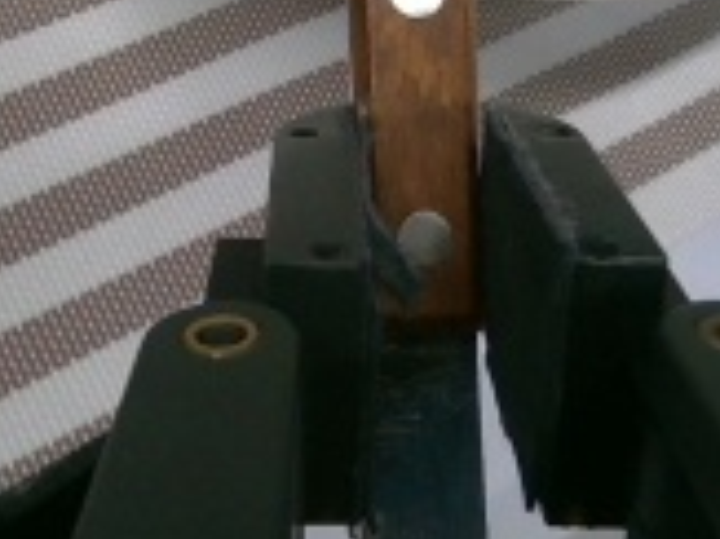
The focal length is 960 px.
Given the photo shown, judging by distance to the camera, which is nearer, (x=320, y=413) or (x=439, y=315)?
(x=320, y=413)

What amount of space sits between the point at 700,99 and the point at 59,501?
201mm

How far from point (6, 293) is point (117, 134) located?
39 mm

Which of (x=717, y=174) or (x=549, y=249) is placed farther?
(x=717, y=174)

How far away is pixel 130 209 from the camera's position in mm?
192

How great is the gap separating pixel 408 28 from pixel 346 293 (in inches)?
1.35

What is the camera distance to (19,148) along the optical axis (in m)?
0.191

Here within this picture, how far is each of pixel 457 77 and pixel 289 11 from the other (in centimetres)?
12.5

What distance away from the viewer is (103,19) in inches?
7.95

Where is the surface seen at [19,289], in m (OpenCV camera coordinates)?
(-0.066, 0.004, 0.183)

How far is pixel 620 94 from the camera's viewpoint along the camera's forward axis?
0.740 feet

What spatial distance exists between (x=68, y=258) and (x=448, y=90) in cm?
11.3

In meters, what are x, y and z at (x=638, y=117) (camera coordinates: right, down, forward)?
(0.065, -0.036, 0.225)

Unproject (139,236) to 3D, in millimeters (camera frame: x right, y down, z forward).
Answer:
(-44, -7, 191)

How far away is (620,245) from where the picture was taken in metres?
0.076

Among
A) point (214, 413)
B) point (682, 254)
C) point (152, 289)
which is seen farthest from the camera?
point (682, 254)

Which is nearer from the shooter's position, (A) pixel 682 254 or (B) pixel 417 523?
(B) pixel 417 523

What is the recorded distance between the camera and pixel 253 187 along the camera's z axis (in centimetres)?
19.9

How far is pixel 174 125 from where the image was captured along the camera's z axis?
0.199 meters

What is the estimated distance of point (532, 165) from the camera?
86 millimetres

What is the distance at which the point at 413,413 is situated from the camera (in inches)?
3.80

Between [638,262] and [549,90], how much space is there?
0.155 metres

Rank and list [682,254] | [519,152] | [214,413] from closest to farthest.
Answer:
[214,413]
[519,152]
[682,254]
